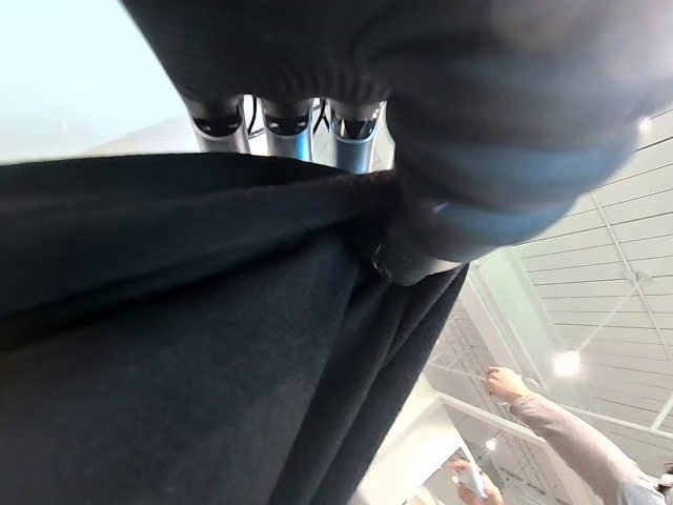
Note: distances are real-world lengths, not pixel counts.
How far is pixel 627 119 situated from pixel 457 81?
1.40 inches

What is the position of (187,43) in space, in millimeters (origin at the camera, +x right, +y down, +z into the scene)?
(-37, -55, 79)

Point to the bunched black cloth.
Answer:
(159, 348)

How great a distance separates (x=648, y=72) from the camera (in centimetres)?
6.1

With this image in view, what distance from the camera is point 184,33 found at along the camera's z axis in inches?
2.96

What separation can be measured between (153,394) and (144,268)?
0.109ft

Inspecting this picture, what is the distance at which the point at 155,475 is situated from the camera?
0.071 metres

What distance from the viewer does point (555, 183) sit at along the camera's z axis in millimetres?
77

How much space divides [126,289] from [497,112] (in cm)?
8.5

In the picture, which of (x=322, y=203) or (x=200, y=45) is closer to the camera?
(x=200, y=45)

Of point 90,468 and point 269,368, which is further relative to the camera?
point 269,368

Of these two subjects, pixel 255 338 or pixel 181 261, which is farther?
pixel 255 338

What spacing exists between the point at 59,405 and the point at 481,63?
11.0 cm

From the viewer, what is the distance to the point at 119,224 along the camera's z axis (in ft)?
0.202

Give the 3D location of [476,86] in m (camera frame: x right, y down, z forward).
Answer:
(0.027, -0.038, 0.068)

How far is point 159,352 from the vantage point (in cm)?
8.3

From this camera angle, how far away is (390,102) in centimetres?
7.9

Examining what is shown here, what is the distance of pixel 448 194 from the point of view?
0.086 meters
